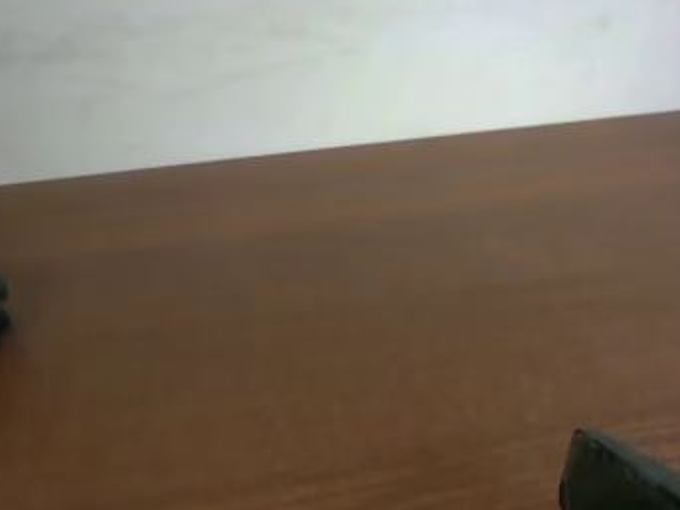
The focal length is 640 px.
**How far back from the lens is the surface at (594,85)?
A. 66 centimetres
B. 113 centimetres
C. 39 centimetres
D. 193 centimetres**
A.

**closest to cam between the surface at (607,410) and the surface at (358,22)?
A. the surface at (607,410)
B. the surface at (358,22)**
A.

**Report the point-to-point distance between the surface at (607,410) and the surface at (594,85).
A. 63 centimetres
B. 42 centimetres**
B.

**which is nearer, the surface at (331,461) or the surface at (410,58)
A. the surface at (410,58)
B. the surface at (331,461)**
B.

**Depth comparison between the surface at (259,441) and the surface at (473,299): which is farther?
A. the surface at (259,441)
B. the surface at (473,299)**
B.

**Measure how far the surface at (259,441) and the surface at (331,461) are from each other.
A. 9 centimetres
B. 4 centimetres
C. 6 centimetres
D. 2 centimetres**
B.

